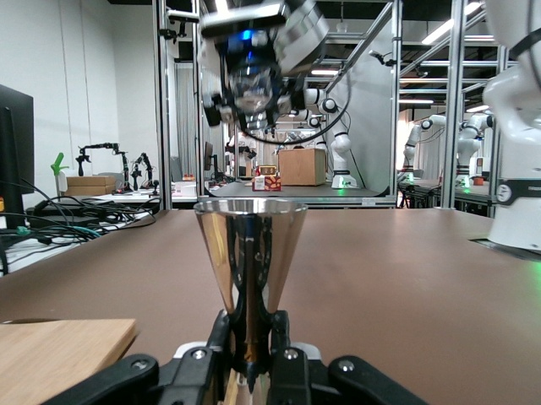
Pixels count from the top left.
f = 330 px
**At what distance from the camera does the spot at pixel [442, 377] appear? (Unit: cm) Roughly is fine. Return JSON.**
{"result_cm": 28}

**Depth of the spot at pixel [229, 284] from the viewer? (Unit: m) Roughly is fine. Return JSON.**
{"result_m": 0.12}

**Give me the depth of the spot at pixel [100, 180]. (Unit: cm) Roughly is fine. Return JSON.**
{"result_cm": 235}

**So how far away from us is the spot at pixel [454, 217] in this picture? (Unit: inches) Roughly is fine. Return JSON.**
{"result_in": 45}

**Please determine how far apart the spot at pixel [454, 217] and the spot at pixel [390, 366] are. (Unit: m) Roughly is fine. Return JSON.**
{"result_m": 1.02}

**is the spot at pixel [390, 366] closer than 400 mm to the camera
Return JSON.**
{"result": true}

